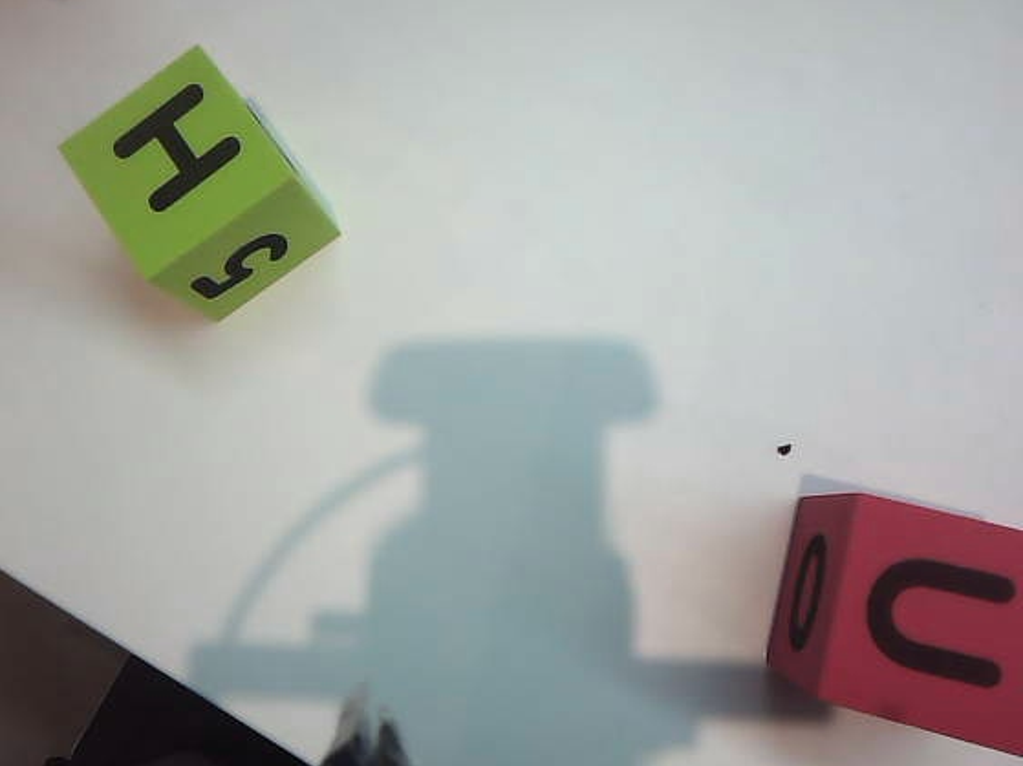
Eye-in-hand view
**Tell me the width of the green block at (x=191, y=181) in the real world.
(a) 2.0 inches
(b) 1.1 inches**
(a) 2.0 inches

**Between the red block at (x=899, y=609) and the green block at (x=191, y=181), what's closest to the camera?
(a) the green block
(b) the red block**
(b) the red block

